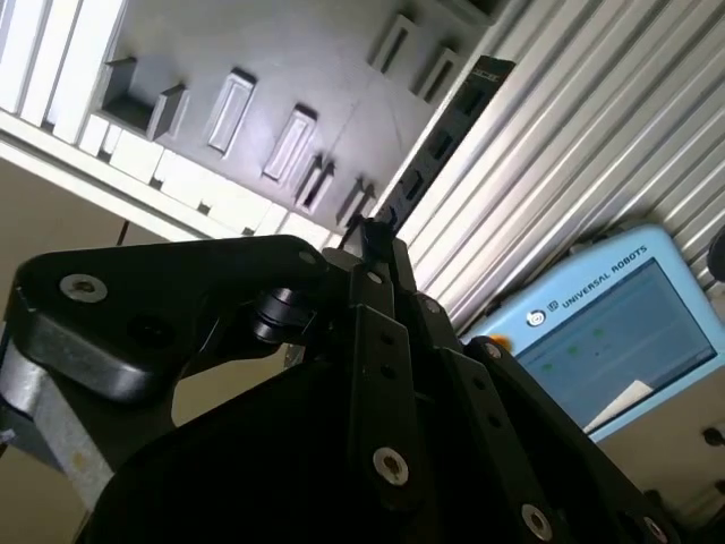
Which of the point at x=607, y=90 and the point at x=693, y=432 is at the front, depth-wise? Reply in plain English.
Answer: Depth-wise, of the point at x=607, y=90 and the point at x=693, y=432, the nearer is the point at x=607, y=90.
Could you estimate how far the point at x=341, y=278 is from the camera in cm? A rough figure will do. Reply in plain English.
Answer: The range from the camera to the point at x=341, y=278 is 12 centimeters.
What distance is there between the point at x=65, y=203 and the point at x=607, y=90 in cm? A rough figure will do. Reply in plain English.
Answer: The point at x=65, y=203 and the point at x=607, y=90 are 42 centimeters apart.
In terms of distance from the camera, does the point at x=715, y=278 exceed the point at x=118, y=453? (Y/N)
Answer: Y
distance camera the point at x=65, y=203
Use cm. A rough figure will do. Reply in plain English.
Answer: The point at x=65, y=203 has a depth from the camera of 35 centimeters.
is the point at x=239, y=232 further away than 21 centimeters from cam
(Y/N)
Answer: Y
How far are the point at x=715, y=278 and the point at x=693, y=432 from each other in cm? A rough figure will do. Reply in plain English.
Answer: As the crow flies, the point at x=715, y=278 to the point at x=693, y=432 is 182 centimeters.
